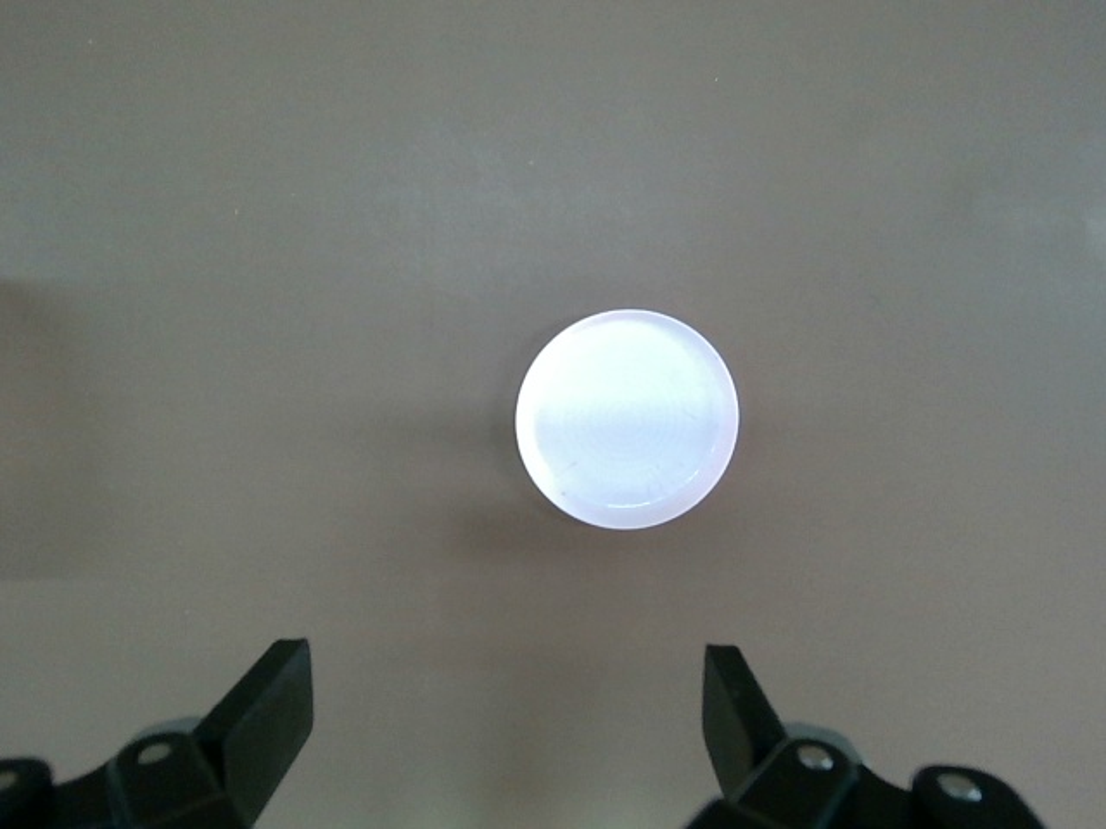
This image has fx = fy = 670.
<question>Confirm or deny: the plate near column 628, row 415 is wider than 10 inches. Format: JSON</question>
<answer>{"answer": false}</answer>
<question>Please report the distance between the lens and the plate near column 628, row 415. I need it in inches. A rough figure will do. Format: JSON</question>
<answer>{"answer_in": 22}</answer>
